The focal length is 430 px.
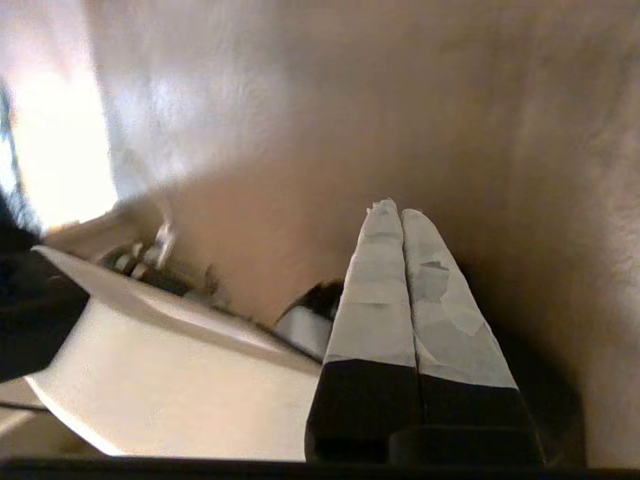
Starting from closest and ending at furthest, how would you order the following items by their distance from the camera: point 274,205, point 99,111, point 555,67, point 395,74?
point 555,67 < point 395,74 < point 274,205 < point 99,111

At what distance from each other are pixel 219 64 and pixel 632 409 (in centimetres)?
96.3

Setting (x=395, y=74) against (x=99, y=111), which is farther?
(x=99, y=111)

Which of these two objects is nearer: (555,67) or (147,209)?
(555,67)

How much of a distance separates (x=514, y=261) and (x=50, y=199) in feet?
8.34

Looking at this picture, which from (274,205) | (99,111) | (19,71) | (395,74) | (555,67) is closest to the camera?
(555,67)

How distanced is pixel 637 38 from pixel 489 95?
0.562 feet

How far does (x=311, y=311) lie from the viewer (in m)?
0.62

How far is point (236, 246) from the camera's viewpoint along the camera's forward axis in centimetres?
120.7

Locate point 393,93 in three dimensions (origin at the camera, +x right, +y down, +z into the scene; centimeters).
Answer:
(11.4, -22.4, 64.9)

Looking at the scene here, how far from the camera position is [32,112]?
1.98 metres

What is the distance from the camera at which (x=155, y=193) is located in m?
1.44

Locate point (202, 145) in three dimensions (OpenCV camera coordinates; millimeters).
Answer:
(-290, -236, 1106)

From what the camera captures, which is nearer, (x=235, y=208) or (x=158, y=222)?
(x=235, y=208)

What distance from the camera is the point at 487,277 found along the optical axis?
672 mm

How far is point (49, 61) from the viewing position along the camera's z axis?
62.26 inches

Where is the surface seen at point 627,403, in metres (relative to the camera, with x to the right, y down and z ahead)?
(0.453, 0.240, 0.586)

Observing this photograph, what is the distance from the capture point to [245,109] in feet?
3.01

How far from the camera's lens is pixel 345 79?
2.301ft

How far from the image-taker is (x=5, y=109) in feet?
7.38

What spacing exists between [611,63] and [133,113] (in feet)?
4.04

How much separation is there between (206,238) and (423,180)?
2.684ft

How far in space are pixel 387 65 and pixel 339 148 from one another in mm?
184
